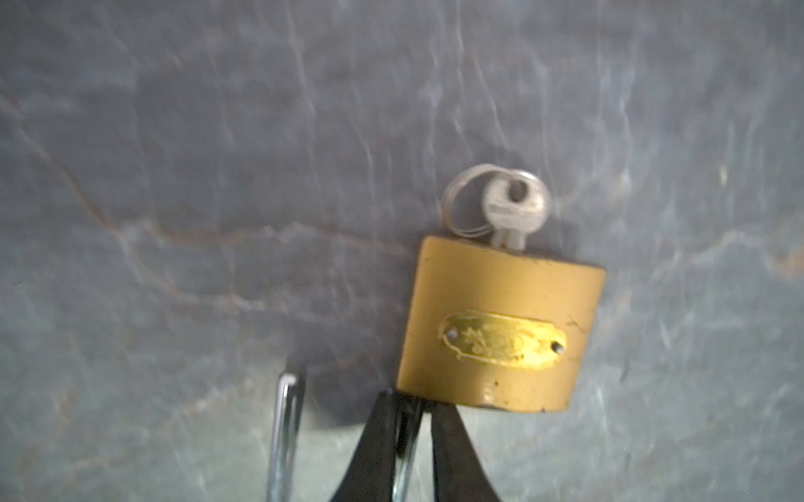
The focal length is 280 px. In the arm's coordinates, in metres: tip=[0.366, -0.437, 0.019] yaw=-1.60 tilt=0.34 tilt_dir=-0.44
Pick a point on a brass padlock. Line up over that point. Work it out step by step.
Brass padlock: at (501, 331)
Where the gripper would land: (404, 410)
Error right in the picture ≈ 0.023 m
Error up in the picture ≈ 0.033 m
Picture right, in the arm's axes = (cos(yaw), sin(yaw)) = (cos(-1.60), sin(-1.60)) = (-0.029, -1.000)
Picture up, in the arm's axes = (-sin(yaw), cos(yaw)) = (1.000, -0.029)
Move = error right * picture right + error up * picture up = 0.023 * (-0.029, -1.000) + 0.033 * (1.000, -0.029) = (0.032, -0.024) m
New position = tip + move = (0.366, -0.437) + (0.032, -0.024) = (0.398, -0.461) m
Length of the move = sqrt(0.032^2 + (-0.024)^2) = 0.040 m
Lined up to begin with (within 0.02 m)? 0.040 >= 0.02, so no
